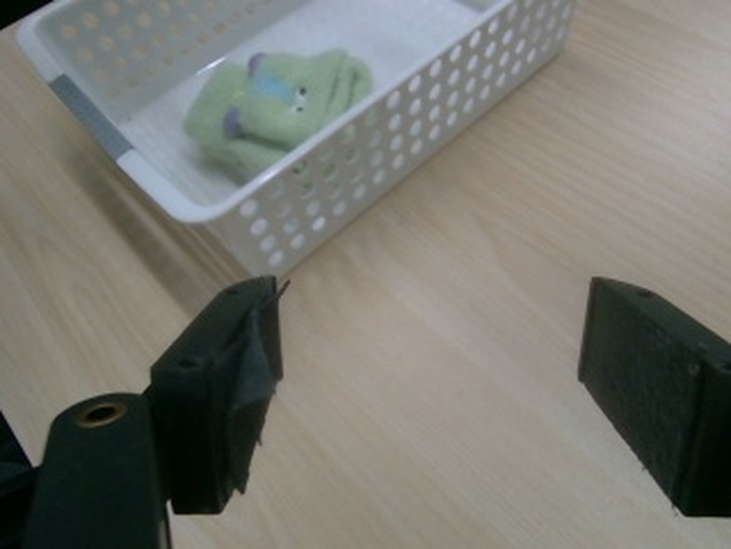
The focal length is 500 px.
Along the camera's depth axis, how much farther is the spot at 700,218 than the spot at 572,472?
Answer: 0.048 m
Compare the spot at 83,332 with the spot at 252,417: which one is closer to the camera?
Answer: The spot at 252,417
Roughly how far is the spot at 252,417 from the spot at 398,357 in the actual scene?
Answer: 0.178 m
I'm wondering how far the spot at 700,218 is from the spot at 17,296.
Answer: 0.402 m
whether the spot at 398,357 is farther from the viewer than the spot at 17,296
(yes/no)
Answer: No
